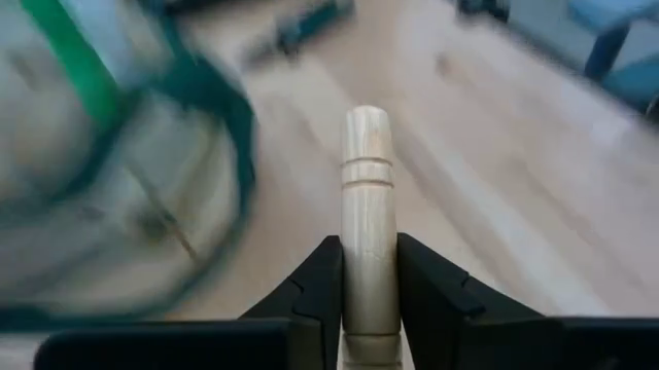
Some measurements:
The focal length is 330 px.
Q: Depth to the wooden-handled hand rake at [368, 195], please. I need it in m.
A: Somewhere near 0.096 m.
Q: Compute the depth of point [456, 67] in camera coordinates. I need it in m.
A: Somewhere near 0.324 m.
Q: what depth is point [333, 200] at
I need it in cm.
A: Close to 25.2 cm.
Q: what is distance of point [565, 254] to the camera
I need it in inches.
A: Roughly 8.2 in.
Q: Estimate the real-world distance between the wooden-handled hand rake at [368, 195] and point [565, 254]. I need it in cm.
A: roughly 18.1 cm
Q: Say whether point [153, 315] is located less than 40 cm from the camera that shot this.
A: Yes.
